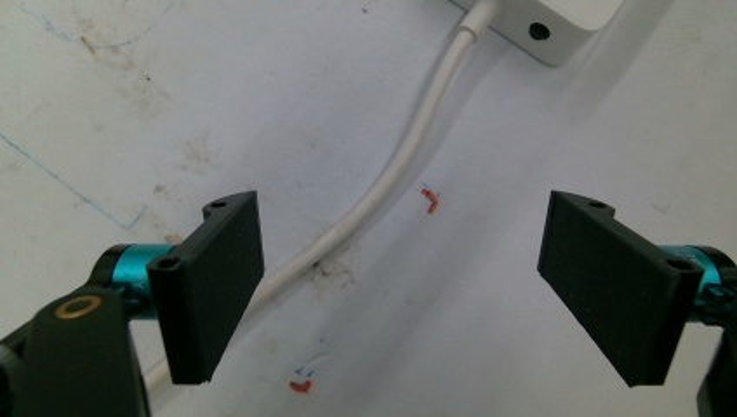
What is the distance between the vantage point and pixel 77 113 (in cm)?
17.1

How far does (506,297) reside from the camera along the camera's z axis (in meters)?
0.16

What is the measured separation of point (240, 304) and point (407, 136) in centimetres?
10.3

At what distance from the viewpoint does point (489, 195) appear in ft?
0.55

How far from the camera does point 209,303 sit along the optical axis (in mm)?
77

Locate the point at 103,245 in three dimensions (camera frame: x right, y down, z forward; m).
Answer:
(-0.118, 0.016, 0.166)

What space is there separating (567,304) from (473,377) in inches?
3.17

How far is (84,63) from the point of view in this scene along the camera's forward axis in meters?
0.17

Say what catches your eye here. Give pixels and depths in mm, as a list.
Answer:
- strip (558, 23): 148 mm

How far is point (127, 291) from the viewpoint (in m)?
0.08

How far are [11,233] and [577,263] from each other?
0.731ft

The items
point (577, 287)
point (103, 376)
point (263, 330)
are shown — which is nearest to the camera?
point (103, 376)

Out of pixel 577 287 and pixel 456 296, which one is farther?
pixel 456 296

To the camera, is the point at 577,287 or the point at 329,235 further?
the point at 329,235

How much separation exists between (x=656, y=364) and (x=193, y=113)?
0.598 feet

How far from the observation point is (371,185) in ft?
0.55

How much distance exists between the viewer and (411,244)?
165 millimetres

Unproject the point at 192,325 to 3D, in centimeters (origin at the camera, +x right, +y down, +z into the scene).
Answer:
(-3.3, 2.2, 7.1)
